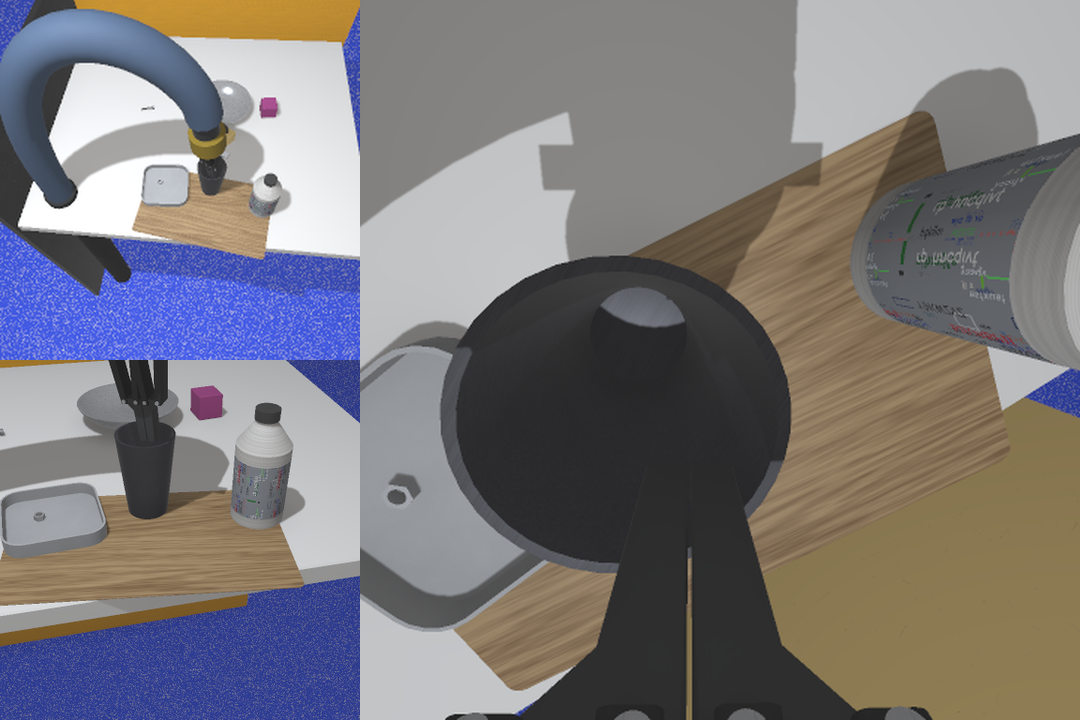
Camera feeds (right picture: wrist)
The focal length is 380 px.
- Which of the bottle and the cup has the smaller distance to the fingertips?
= cup
